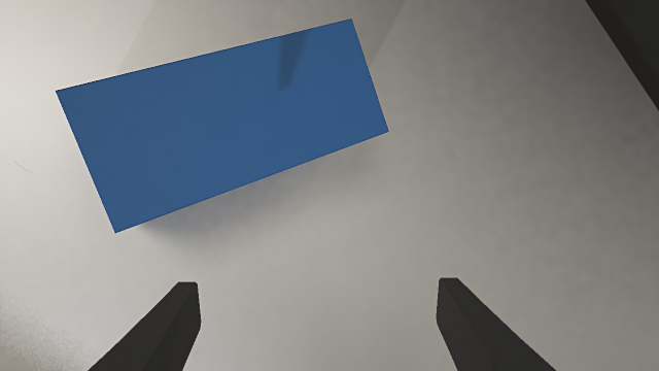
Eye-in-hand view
Q1. Range to the spot at pixel (392, 12)? Answer in centimetres.
A1. 30.5

Q2. Range to the block at (221, 120)? Answer in centimetres.
A2. 17.7

Q3. Range to the spot at pixel (656, 132)? Answer in centimetres.
A3. 41.7

